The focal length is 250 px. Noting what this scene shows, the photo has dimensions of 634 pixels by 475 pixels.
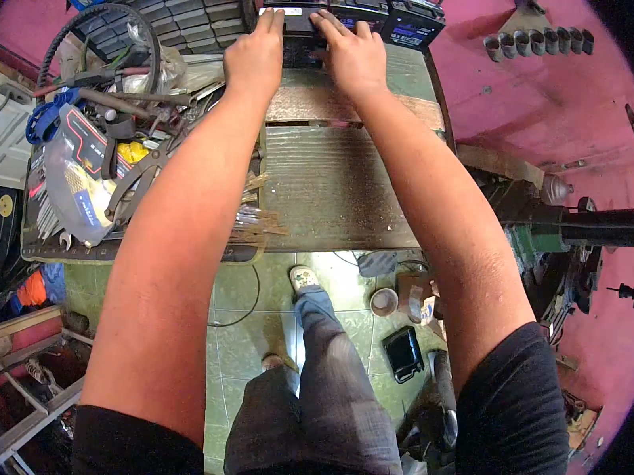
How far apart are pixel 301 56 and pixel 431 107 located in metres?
0.269

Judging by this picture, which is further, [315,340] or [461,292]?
[315,340]

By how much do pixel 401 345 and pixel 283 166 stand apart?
3.834 ft

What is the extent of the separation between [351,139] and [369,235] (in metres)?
0.162

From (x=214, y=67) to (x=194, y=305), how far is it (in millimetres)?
375

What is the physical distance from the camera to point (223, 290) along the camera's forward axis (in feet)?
3.566

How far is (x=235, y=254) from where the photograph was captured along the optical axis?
1.091 feet

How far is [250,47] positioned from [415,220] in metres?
0.287

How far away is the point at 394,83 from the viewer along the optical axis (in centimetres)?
38.7

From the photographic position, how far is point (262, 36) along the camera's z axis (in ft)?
0.752

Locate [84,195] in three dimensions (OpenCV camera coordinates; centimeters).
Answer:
(-37.0, -7.0, 25.4)

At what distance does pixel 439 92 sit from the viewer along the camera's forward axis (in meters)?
0.395

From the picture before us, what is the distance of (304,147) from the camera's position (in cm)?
37.5

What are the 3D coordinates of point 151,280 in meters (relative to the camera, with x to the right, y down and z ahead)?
(-0.109, 0.029, 0.133)

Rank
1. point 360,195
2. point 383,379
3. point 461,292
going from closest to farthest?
point 461,292 → point 360,195 → point 383,379

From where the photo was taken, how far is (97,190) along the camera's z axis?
0.867ft

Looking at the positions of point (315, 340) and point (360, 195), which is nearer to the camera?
point (360, 195)

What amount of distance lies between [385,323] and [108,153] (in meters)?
1.283

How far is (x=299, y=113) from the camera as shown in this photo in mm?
370

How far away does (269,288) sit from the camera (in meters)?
1.120

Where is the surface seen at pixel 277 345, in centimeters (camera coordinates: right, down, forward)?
(-19.2, 54.7, 113.7)

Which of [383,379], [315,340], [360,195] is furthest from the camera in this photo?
[383,379]
